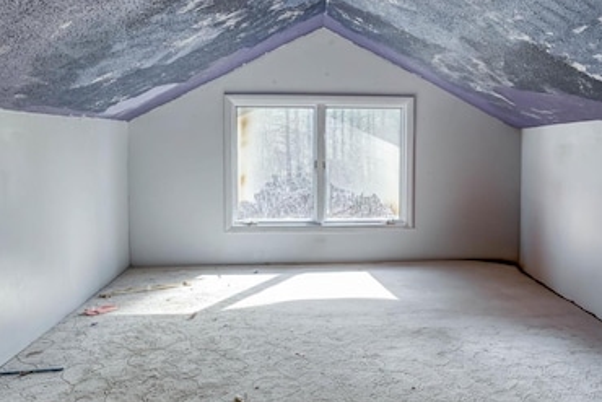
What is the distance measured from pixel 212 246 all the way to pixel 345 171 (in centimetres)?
143

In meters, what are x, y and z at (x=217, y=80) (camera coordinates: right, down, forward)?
(-0.75, -1.09, 5.36)

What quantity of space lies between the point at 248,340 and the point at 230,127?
2497mm

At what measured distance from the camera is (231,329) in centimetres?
365

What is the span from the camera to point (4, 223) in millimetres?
3187

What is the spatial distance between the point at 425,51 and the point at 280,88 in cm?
162

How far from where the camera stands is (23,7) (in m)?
2.07

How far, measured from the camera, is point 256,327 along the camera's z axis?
3676 millimetres

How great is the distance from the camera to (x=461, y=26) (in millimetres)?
3204

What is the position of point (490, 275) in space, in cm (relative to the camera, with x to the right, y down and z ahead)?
(166, 65, 495)

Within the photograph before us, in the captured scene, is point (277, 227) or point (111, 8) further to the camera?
point (277, 227)

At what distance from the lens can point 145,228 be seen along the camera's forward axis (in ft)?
18.0

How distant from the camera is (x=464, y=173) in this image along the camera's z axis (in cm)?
546

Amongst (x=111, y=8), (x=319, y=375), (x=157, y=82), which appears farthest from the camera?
(x=157, y=82)

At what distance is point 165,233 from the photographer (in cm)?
549

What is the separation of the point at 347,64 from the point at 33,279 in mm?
3201

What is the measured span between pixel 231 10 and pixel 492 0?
1476mm

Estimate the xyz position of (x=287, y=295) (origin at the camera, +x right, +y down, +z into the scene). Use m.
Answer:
(-0.09, 0.71, 4.41)

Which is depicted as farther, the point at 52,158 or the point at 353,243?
the point at 353,243

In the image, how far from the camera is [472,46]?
3.45 meters

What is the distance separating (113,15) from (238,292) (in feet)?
8.21

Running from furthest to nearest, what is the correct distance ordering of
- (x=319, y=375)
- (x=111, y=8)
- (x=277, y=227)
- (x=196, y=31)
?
(x=277, y=227) > (x=196, y=31) > (x=319, y=375) > (x=111, y=8)

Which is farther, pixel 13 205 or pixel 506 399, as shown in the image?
pixel 13 205
